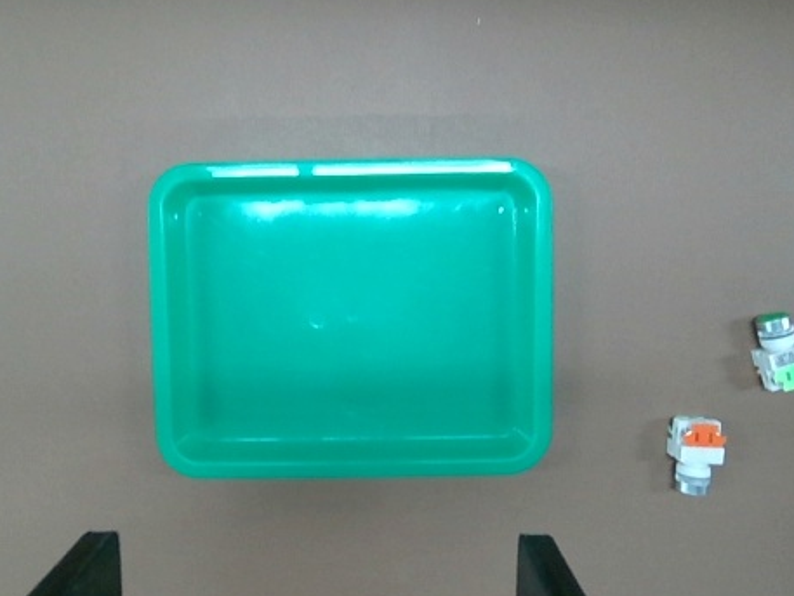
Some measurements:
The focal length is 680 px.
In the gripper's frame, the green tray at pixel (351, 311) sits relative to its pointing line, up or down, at one centimetre up.
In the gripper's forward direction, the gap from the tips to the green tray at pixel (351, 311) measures forty-two centimetres.
